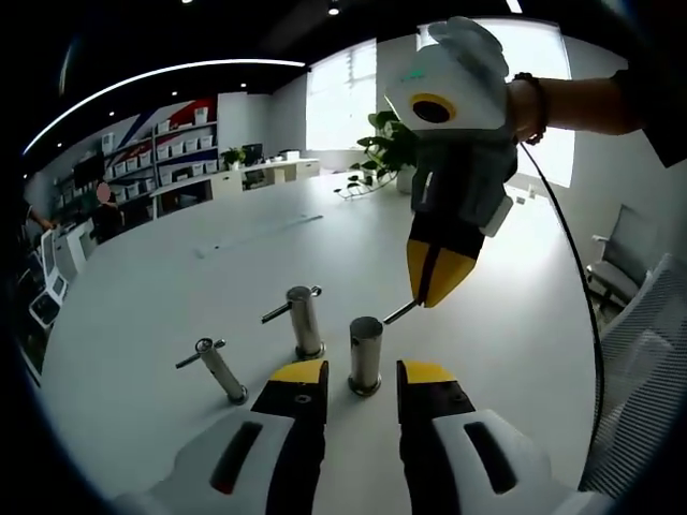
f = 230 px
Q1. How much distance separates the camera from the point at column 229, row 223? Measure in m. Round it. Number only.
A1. 0.51

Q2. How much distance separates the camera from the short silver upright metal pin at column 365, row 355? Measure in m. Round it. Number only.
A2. 0.13

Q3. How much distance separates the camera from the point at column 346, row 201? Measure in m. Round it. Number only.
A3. 0.66

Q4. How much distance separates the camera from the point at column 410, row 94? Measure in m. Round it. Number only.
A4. 0.10

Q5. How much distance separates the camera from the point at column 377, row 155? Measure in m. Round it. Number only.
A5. 0.73

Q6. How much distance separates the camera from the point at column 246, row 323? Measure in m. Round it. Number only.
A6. 0.21

